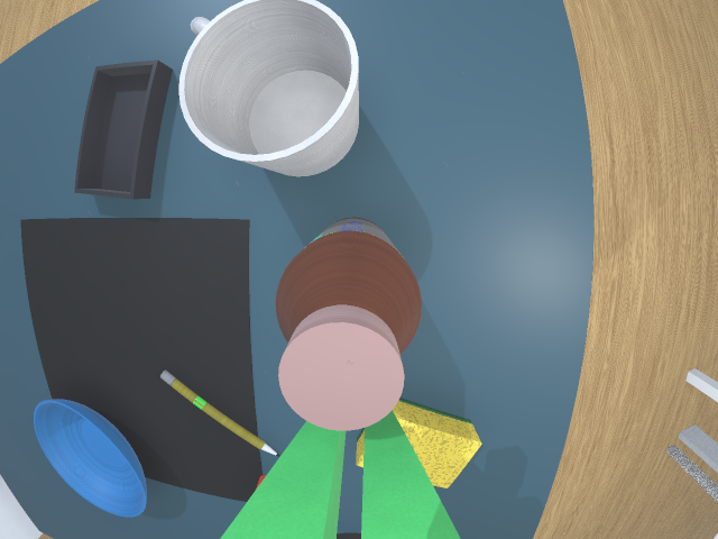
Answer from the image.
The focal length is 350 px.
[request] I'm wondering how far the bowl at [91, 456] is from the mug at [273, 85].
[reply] 46.8 cm.
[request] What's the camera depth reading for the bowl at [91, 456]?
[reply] 30.2 cm.
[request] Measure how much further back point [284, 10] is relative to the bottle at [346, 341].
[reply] 6.0 cm.
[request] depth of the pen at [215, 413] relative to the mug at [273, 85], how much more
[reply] 4.9 cm.
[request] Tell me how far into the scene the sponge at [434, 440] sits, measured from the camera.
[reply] 25.0 cm.
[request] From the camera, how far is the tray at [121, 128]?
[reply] 23.3 cm.
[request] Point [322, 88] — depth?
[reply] 23.0 cm.
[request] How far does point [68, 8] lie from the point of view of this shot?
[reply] 83.5 cm.
